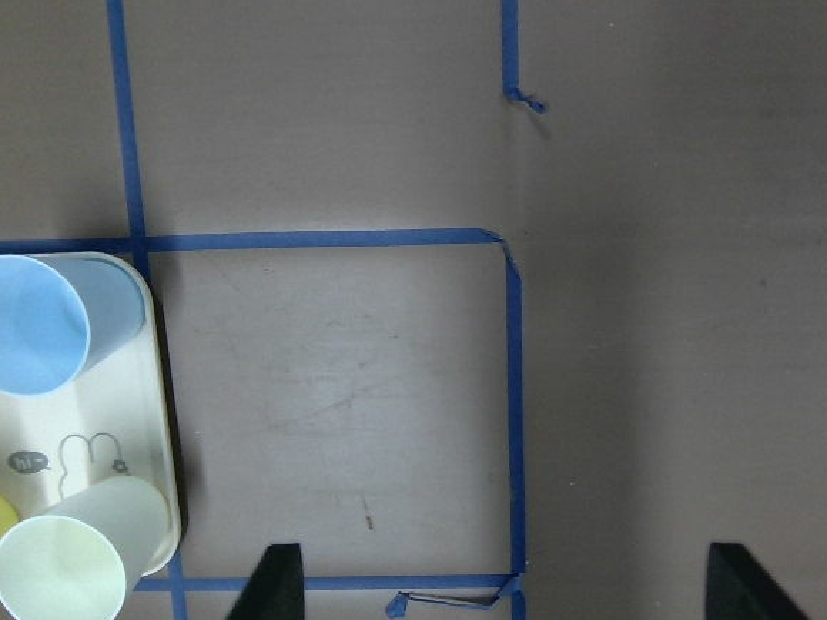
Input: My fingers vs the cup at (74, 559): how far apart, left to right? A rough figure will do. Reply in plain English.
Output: Looks like 11 in to the left.
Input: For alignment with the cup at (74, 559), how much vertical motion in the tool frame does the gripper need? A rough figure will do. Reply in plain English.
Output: 5 in down in the tool frame.
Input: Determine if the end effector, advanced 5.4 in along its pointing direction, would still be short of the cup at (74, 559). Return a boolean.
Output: True
